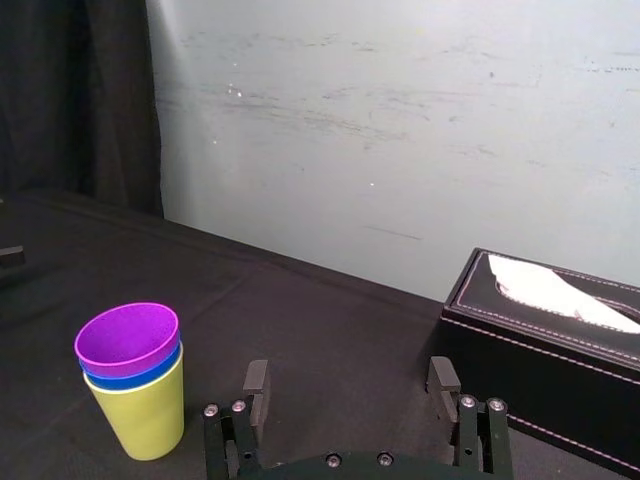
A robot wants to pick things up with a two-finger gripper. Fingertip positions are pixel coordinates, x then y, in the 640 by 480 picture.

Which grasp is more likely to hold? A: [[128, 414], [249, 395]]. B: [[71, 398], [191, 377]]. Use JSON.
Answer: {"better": "B", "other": "slips"}

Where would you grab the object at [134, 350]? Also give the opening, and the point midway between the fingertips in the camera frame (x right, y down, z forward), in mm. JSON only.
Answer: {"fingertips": [[67, 387], [198, 344]], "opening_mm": 85, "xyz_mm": [-131, 83, 274]}

